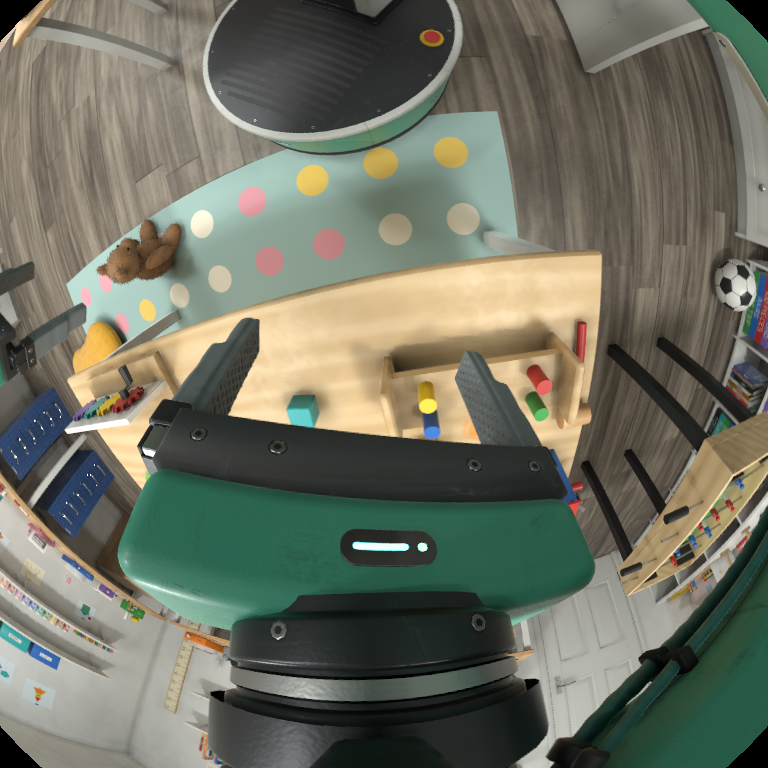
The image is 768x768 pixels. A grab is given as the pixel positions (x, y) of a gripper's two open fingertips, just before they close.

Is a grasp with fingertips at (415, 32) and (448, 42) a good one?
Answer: Yes

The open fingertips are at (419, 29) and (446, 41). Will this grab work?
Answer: Yes

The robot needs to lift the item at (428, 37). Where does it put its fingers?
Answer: [[417, 32], [445, 43]]

